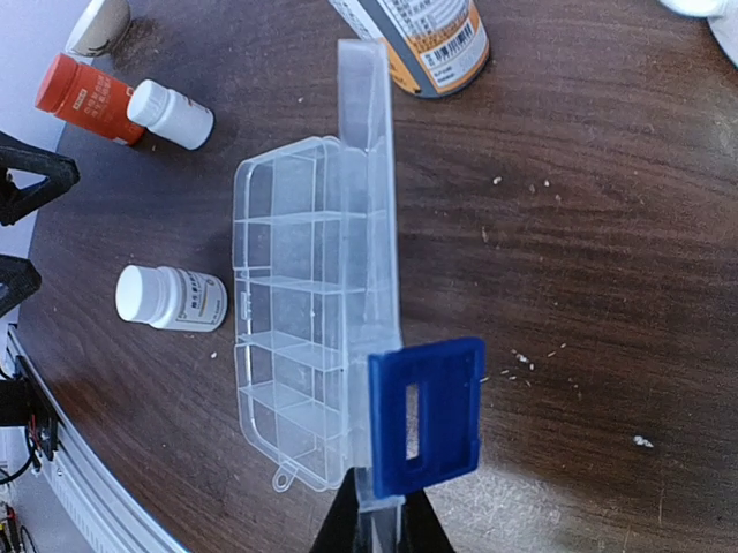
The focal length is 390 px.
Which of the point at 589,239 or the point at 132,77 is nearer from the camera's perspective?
the point at 589,239

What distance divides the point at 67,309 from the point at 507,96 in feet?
1.46

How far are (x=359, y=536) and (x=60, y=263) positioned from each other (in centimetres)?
47.4

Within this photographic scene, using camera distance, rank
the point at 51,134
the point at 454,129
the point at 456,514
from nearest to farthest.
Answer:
the point at 456,514 → the point at 454,129 → the point at 51,134

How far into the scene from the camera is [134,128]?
29.2 cm

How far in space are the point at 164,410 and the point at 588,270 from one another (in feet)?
0.87

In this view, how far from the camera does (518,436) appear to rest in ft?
0.46

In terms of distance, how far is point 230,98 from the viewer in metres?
0.25

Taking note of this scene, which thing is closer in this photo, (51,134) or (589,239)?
(589,239)

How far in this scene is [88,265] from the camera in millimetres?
317

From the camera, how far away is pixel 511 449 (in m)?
0.14

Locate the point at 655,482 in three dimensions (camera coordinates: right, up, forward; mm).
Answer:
(111, -82, 111)

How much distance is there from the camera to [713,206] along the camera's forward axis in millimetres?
117

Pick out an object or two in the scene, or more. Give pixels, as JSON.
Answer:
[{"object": "organizer box", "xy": [294, 312]}, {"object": "lid", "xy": [367, 173]}]

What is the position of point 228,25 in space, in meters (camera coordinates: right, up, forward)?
(-0.126, 0.214, 0.276)

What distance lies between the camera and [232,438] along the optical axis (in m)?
0.20

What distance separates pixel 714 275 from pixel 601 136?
0.08m

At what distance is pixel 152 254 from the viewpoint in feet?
0.86
